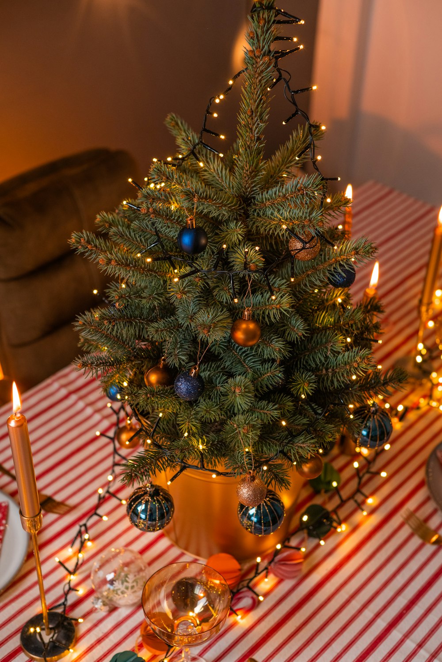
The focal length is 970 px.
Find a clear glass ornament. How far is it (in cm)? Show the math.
Location: (119, 578)
Opposite edges: (100, 610), (134, 551)
Size in pixels = sqrt((134 - 100)^2 + (610 - 551)^2) = 68 px
True size: about 7.7 cm
Distance = focal length * true size / size in pixels = 970 * 7.7 / 68 = 109.8 cm
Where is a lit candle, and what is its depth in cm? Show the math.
Location: (23, 459)
Opposite edges: (14, 382), (31, 516)
Size in pixels = sqrt((31 - 14)^2 + (516 - 382)^2) = 135 px
True size: about 13.0 cm
Distance = focal length * true size / size in pixels = 970 * 13.0 / 135 = 93.4 cm
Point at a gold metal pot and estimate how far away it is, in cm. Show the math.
Location: (219, 516)
Opposite edges: (155, 482), (293, 528)
Size in pixels = sqrt((293 - 155)^2 + (528 - 482)^2) = 145 px
True size: about 16.8 cm
Distance = focal length * true size / size in pixels = 970 * 16.8 / 145 = 112.4 cm
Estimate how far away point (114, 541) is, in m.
1.186
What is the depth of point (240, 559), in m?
1.154
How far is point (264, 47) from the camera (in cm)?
94.0
